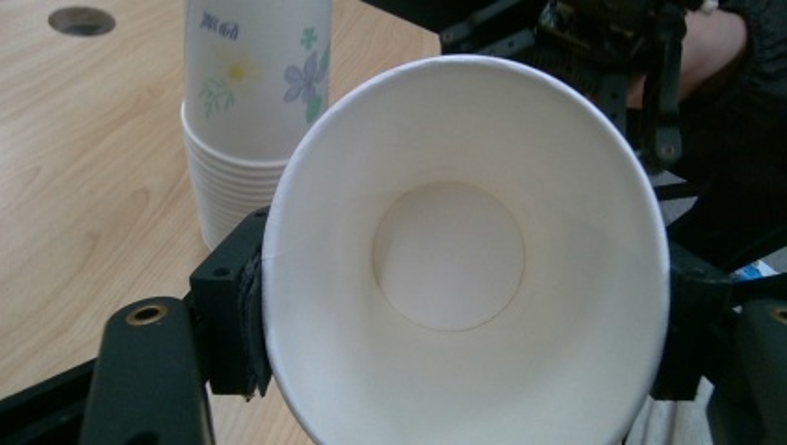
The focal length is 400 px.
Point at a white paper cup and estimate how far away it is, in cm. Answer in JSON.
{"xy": [258, 41], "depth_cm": 14.9}
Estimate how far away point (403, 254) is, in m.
0.10
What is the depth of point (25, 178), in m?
0.25
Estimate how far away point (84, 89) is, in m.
0.31
